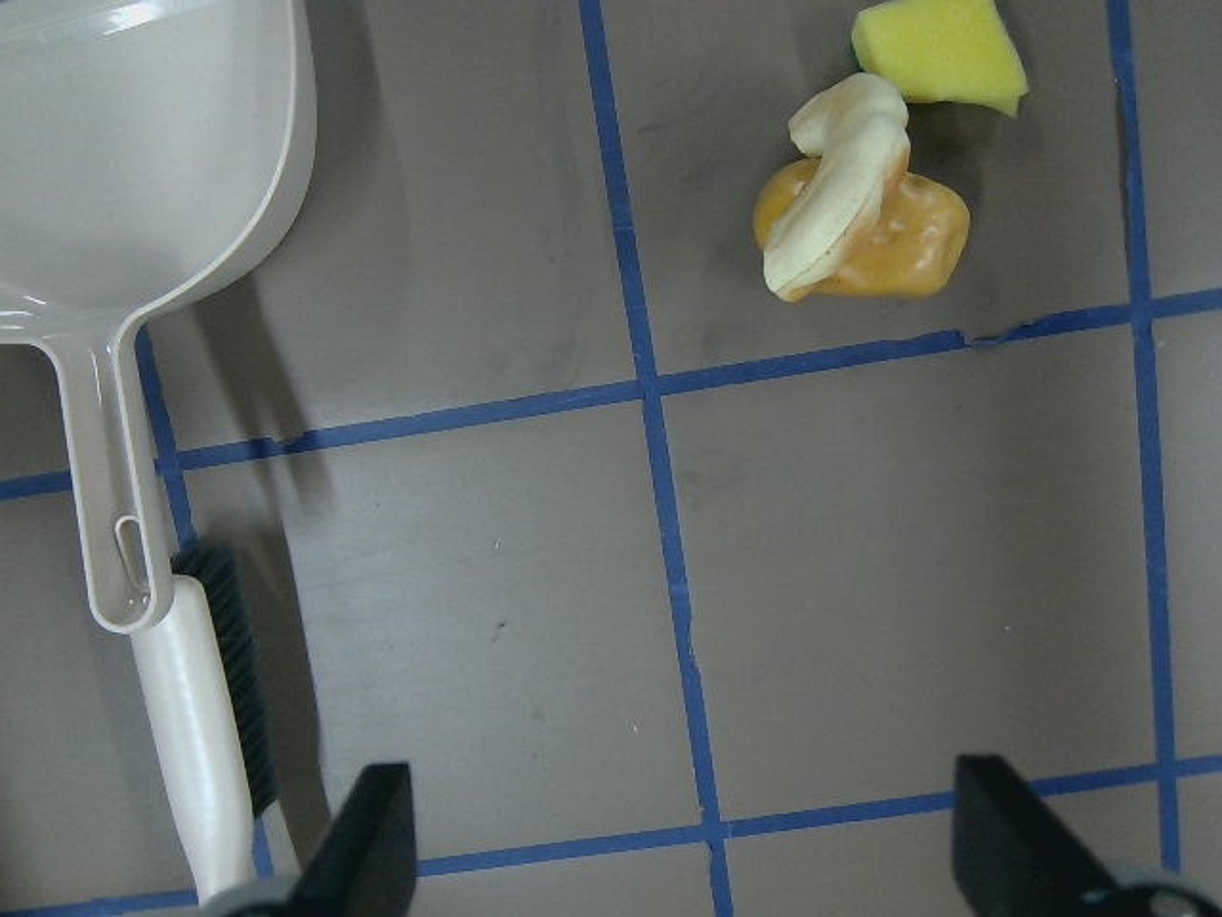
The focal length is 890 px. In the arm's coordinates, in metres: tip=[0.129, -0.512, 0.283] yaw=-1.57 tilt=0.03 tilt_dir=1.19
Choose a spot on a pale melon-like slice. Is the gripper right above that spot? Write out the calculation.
Pale melon-like slice: at (842, 163)
Where the gripper would land: (657, 523)
Offset right in the image ≈ 0.071 m
Offset up in the image ≈ 0.152 m
Image right, in the arm's axes = (cos(yaw), sin(yaw)) = (cos(-1.57), sin(-1.57)) = (0.001, -1.000)
Image up, in the arm's axes = (-sin(yaw), cos(yaw)) = (1.000, 0.001)
Move = offset right · image right + offset up · image up = 0.071 · (0.001, -1.000) + 0.152 · (1.000, 0.001) = (0.152, -0.071) m
Goal = tip + move = (0.129, -0.512) + (0.152, -0.071) = (0.281, -0.583) m
Distance to move = √(0.152² + (-0.071)²) = 0.168 m
Lined up (within 0.02 m)? 0.168 ≥ 0.02, so no
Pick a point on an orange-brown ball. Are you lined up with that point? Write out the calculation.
Orange-brown ball: at (890, 239)
Where the gripper would land: (657, 523)
Offset right in the image ≈ 0.097 m
Offset up in the image ≈ 0.127 m
Image right, in the arm's axes = (cos(yaw), sin(yaw)) = (cos(-1.57), sin(-1.57)) = (0.001, -1.000)
Image up, in the arm's axes = (-sin(yaw), cos(yaw)) = (1.000, 0.001)
Move = offset right · image right + offset up · image up = 0.097 · (0.001, -1.000) + 0.127 · (1.000, 0.001) = (0.127, -0.097) m
Goal = tip + move = (0.129, -0.512) + (0.127, -0.097) = (0.256, -0.609) m
Distance to move = √(0.127² + (-0.097)²) = 0.160 m
Lined up (within 0.02 m)? 0.160 ≥ 0.02, so no
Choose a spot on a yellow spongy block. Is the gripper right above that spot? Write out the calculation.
Yellow spongy block: at (938, 54)
Where the gripper would land: (657, 523)
Offset right in the image ≈ 0.122 m
Offset up in the image ≈ 0.207 m
Image right, in the arm's axes = (cos(yaw), sin(yaw)) = (cos(-1.57), sin(-1.57)) = (0.001, -1.000)
Image up, in the arm's axes = (-sin(yaw), cos(yaw)) = (1.000, 0.001)
Move = offset right · image right + offset up · image up = 0.122 · (0.001, -1.000) + 0.207 · (1.000, 0.001) = (0.207, -0.122) m
Goal = tip + move = (0.129, -0.512) + (0.207, -0.122) = (0.336, -0.634) m
Distance to move = √(0.207² + (-0.122)²) = 0.240 m
Lined up (within 0.02 m)? 0.240 ≥ 0.02, so no
